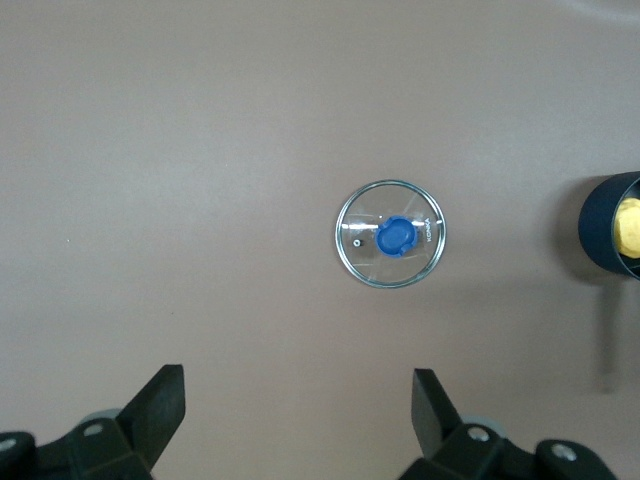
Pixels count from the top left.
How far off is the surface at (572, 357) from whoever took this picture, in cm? 62.4 cm
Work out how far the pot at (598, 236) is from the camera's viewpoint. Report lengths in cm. 56.0 cm
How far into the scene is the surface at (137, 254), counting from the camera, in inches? 24.8 in
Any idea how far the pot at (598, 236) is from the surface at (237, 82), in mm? 589 mm
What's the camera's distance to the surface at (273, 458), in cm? 65.2 cm
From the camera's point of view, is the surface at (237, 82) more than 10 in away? Yep
